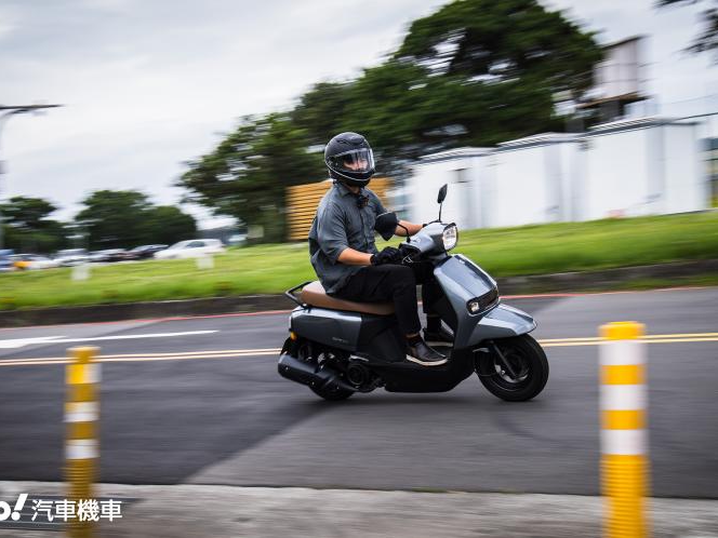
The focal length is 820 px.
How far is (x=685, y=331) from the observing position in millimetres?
7921

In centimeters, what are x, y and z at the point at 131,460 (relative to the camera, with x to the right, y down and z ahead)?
(-154, 130, 556)

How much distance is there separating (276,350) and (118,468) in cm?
388

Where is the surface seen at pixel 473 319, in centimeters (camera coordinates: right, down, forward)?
(80, 35, 569)

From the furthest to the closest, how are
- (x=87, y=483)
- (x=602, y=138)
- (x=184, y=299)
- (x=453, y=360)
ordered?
(x=602, y=138), (x=184, y=299), (x=453, y=360), (x=87, y=483)

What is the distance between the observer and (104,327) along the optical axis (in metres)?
13.6

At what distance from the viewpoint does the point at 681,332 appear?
7.89m

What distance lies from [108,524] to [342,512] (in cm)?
123

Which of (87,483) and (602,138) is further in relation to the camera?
(602,138)

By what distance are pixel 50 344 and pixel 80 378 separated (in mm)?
8866

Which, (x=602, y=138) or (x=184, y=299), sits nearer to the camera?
(x=184, y=299)

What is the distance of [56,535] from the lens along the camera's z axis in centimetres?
424

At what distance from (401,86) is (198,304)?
21897mm

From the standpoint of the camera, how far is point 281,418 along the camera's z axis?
6322 millimetres

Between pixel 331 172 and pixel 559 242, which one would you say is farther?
pixel 559 242

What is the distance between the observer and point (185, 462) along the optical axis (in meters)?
5.40

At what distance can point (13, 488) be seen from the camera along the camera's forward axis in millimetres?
5072

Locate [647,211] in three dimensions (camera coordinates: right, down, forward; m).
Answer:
(8.69, -1.74, 24.54)

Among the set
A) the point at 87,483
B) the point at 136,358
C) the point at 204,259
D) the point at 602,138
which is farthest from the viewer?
the point at 602,138

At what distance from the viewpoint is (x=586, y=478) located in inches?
172

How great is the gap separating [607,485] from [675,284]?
30.5ft

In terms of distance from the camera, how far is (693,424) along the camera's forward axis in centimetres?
508

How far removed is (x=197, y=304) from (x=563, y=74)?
2514 cm
